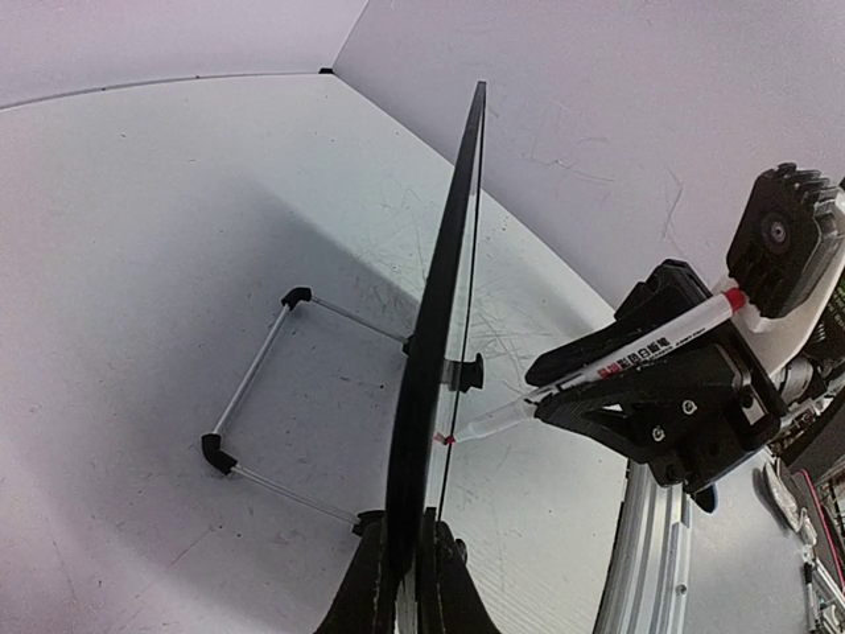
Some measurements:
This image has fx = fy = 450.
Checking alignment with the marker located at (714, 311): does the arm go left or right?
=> right
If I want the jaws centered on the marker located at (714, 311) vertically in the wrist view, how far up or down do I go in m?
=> up by 0.021 m
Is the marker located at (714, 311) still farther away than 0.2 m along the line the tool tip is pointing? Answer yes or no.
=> no
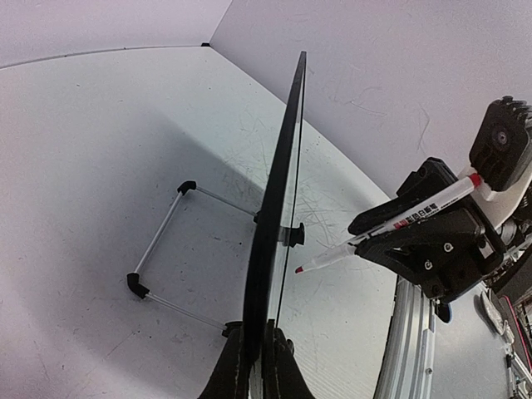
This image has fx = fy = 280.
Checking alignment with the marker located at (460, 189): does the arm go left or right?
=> right
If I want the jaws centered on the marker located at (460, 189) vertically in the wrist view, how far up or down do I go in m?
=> up by 0.027 m
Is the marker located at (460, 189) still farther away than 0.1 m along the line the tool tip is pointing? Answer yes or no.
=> no
